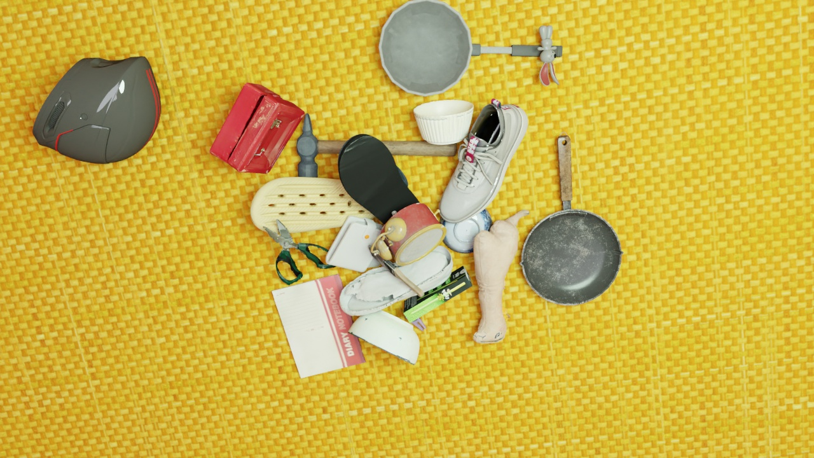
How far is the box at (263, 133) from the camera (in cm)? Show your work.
Edge pixels: (276, 94), (234, 168)
Real span across the view: about 16.4 cm
Apparent span = sqrt((276 - 234)^2 + (168 - 94)^2) = 85 px
Focal length: about 580 px
Depth = focal length * real span / apparent span = 580 * 16.4 / 85 = 111.9 cm
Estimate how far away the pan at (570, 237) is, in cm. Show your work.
Edge pixels: (569, 139), (526, 279)
Real span across the view: about 29.9 cm
Apparent span = sqrt((569 - 526)^2 + (279 - 139)^2) = 146 px
Depth = focal length * real span / apparent span = 580 * 29.9 / 146 = 118.8 cm
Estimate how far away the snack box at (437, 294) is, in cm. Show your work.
Edge pixels: (404, 314), (468, 275)
Real span across the view: about 15.5 cm
Apparent span = sqrt((468 - 404)^2 + (314 - 275)^2) = 75 px
Depth = focal length * real span / apparent span = 580 * 15.5 / 75 = 119.9 cm
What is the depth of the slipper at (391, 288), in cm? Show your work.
Edge pixels: (340, 305), (452, 259)
Real span across the view: about 25.0 cm
Apparent span = sqrt((452 - 340)^2 + (305 - 259)^2) = 121 px
Depth = focal length * real span / apparent span = 580 * 25.0 / 121 = 119.8 cm
